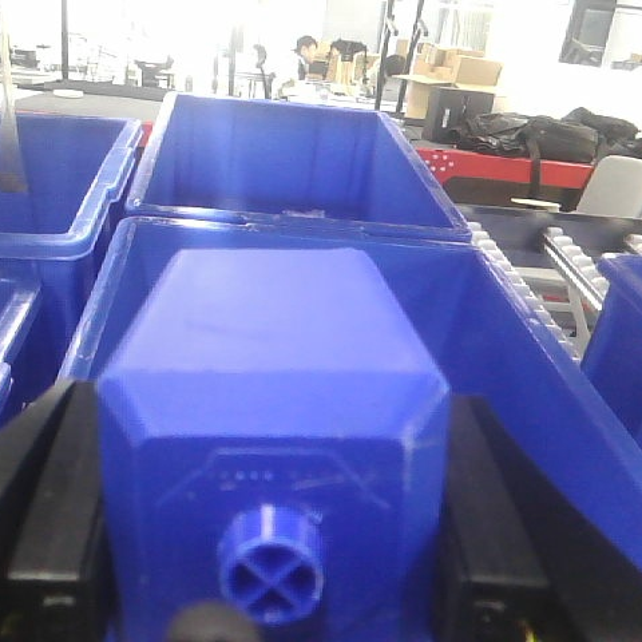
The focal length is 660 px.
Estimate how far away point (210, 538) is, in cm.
7.8
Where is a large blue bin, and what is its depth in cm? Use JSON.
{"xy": [496, 353], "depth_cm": 56.6}
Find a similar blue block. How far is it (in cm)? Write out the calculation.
Location: (276, 397)
Edges: (102, 445), (446, 445)
Apparent size = 446 - 102 = 344 px
True size ≈ 4.0 cm
Distance from the camera = focal length · true size / apparent size = 660 · 4.0 / 344 = 7.7 cm
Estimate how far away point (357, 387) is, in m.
0.08
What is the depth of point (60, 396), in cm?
10.8
